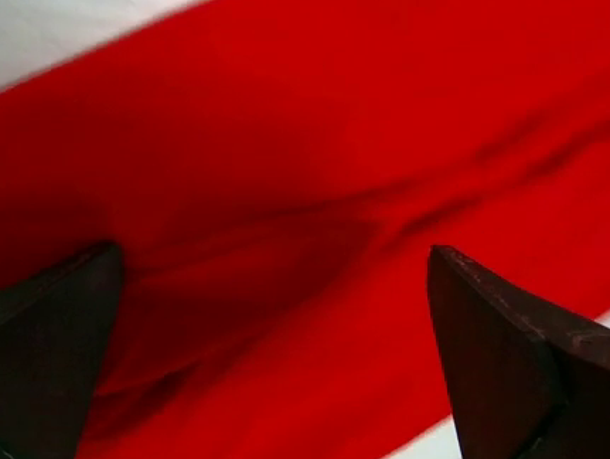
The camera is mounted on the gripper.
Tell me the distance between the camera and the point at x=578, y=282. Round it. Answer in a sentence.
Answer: As far as I can tell, the point at x=578, y=282 is 26 cm from the camera.
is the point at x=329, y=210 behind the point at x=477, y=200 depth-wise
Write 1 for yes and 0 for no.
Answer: 0
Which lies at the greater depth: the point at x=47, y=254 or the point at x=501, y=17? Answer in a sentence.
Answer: Depth comparison of the point at x=47, y=254 and the point at x=501, y=17: the farther is the point at x=501, y=17.
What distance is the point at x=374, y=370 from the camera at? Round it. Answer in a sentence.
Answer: The range from the camera to the point at x=374, y=370 is 22 cm.
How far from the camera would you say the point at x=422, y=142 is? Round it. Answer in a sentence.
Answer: In this image, the depth of the point at x=422, y=142 is roughly 17 cm.
